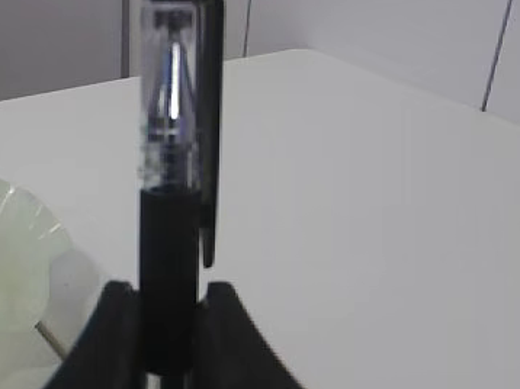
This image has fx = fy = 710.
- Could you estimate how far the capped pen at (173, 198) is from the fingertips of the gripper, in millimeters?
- 25mm away.
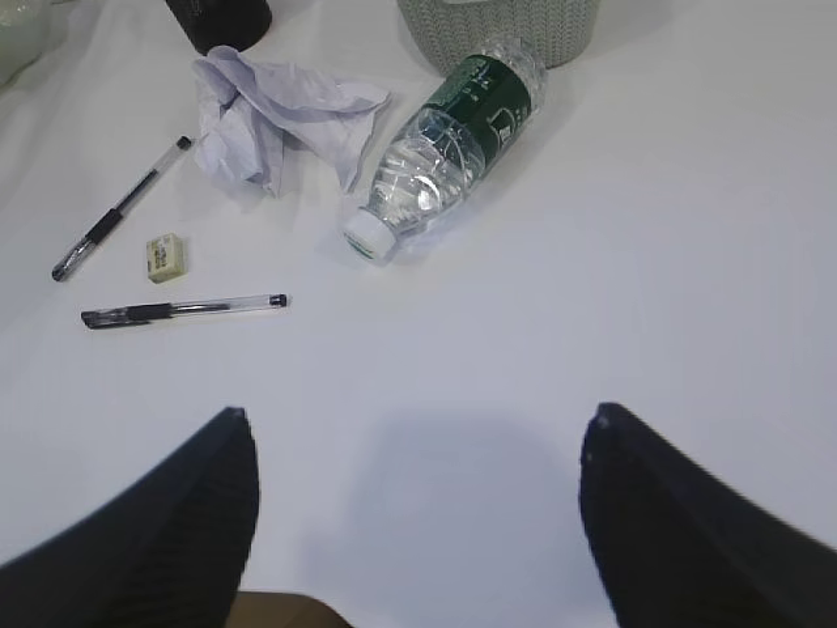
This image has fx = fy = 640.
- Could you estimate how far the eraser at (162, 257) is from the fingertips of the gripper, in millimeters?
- 389mm away.
